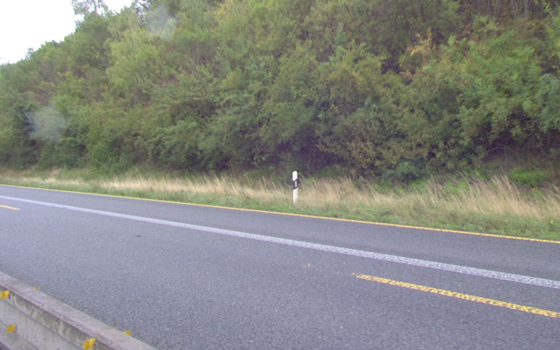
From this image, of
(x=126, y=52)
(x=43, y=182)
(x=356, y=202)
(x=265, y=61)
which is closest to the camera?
(x=356, y=202)

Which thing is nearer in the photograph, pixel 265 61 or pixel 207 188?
pixel 207 188

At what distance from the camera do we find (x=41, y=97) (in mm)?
44222

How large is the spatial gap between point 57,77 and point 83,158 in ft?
74.4

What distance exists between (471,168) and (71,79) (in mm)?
37284

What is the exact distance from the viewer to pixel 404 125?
1363 centimetres

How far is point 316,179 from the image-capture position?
16032 millimetres

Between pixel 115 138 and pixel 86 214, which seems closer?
pixel 86 214

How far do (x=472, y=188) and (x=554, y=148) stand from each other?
7.72 ft

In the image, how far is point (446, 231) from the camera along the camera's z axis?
8.51 m

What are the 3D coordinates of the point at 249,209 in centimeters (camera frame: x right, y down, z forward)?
(-84, 94, 1310)

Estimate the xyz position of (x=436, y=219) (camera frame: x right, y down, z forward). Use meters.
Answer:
(3.33, 0.91, 9.60)

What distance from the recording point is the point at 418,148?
44.6 feet

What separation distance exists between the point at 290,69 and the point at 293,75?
3.36 ft

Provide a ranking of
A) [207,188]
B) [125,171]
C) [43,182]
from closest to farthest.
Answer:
1. [207,188]
2. [125,171]
3. [43,182]

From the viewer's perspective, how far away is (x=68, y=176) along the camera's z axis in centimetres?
2736

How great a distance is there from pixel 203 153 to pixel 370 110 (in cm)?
902

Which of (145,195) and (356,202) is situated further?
(145,195)

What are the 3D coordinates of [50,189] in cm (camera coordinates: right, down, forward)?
(-1132, 64, 2385)

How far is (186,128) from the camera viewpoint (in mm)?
20679

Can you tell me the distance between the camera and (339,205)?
11.8 meters

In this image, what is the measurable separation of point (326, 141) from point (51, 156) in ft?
84.9

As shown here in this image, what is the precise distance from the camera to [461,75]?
12187 millimetres
